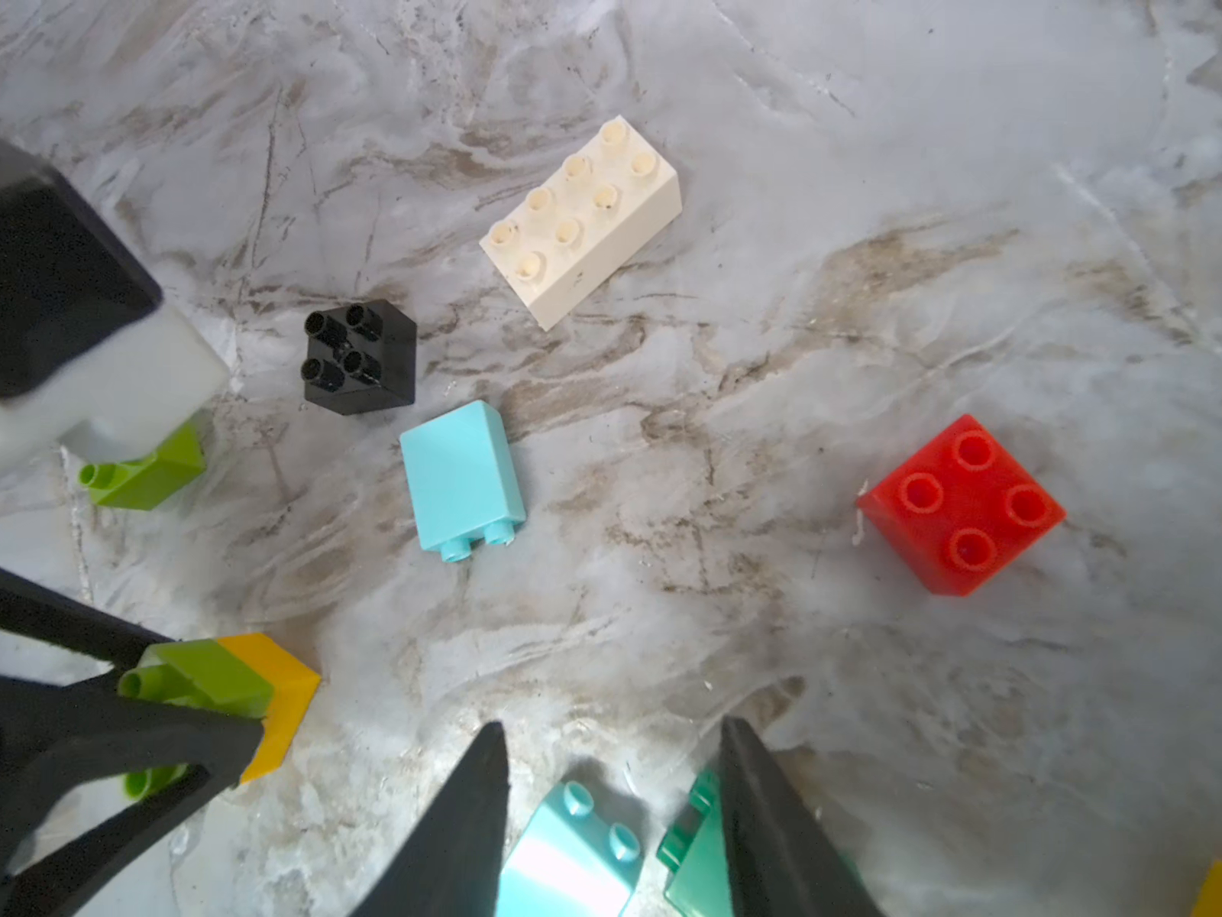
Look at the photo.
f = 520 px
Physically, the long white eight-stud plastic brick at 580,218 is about 6.3 centimetres in length.
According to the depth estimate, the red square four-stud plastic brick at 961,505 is 12.8 centimetres from the camera.
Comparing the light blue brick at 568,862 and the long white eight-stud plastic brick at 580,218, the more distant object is the long white eight-stud plastic brick.
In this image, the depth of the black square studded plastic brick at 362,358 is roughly 17.3 centimetres.
